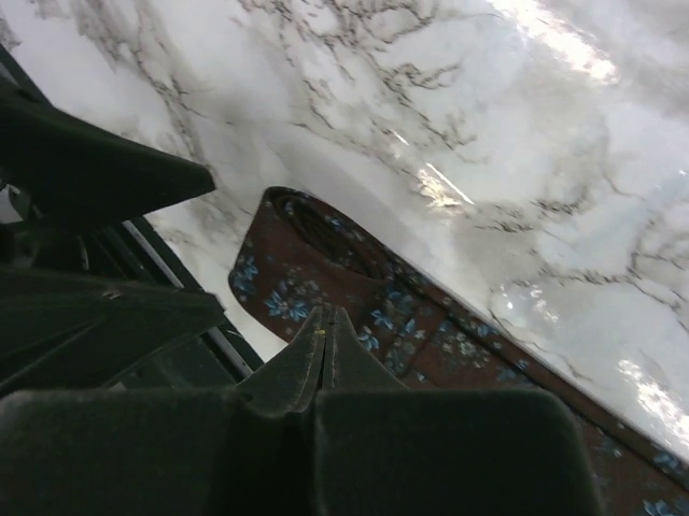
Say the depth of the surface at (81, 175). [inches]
7.3 in
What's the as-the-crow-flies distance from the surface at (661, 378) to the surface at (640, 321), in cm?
2.6 cm
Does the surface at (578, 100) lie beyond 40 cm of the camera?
no
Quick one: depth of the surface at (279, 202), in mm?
204 mm
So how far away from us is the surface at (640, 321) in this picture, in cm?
17.5 cm
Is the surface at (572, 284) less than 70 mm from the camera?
no
